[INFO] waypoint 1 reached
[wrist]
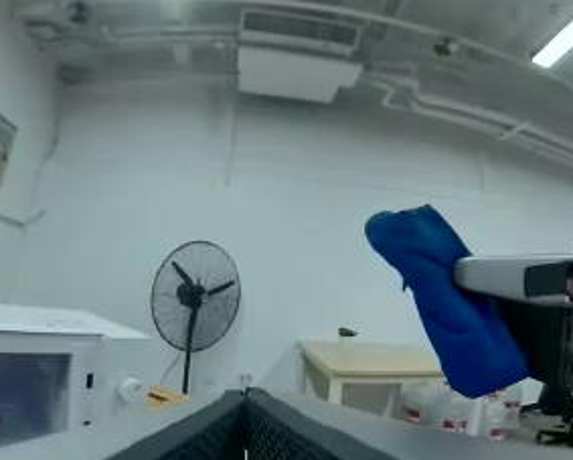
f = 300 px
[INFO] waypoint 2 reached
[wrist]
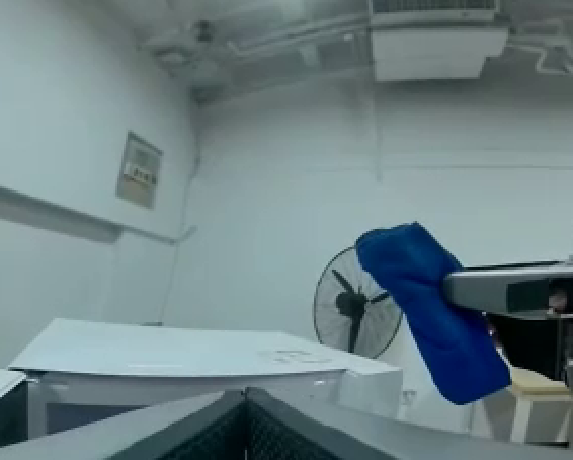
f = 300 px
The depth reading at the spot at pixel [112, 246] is 2.15 meters.
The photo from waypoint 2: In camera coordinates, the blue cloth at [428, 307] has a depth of 0.22 meters.
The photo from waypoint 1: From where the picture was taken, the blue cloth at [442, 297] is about 0.22 meters away.
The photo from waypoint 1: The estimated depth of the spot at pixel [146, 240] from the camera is 2.36 meters.
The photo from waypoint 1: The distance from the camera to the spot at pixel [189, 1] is 2.06 meters.
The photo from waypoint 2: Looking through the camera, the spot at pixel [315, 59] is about 2.69 meters away.
